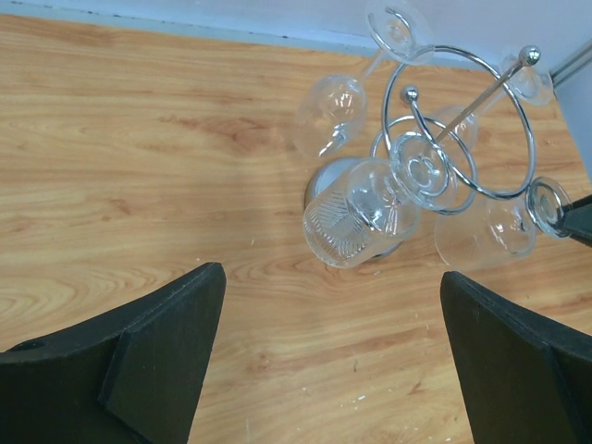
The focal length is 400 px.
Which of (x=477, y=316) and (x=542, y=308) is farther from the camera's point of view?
(x=542, y=308)

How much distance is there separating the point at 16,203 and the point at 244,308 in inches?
9.72

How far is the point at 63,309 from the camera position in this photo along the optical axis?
0.40 meters

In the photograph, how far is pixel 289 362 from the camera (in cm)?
44.0

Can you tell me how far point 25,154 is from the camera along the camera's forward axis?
0.43 metres

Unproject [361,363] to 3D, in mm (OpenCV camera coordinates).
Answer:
(77, 167, 463)

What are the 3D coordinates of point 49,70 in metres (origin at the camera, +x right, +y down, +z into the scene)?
(-0.274, -0.169, 0.471)

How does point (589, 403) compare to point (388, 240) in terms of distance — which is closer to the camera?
point (589, 403)

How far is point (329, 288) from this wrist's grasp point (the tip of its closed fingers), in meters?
0.34

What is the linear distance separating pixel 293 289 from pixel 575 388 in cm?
41.3

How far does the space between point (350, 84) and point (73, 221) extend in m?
0.31

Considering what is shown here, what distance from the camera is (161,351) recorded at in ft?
0.33

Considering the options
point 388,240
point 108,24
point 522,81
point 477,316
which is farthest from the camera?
point 108,24

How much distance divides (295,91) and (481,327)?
51.6 centimetres

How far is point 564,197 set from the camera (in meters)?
0.32

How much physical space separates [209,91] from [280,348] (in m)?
0.33

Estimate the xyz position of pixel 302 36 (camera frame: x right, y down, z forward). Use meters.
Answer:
(0.012, -0.286, 0.617)

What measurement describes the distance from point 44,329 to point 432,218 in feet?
1.57

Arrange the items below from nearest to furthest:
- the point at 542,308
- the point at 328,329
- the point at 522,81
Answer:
the point at 522,81
the point at 328,329
the point at 542,308

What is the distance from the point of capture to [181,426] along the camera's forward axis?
0.373 feet

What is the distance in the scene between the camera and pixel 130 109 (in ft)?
1.59

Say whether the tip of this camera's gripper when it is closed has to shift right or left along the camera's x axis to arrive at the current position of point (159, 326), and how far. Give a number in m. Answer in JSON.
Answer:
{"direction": "left", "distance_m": 0.046}

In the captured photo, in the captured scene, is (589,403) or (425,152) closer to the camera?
(589,403)

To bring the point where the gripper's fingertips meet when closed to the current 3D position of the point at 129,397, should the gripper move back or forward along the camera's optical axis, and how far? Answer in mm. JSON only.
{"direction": "back", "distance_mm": 63}

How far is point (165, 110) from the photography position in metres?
0.50

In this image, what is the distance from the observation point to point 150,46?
0.52 meters

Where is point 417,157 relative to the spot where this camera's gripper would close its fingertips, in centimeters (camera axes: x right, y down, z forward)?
(6.7, -6.2, 10.9)
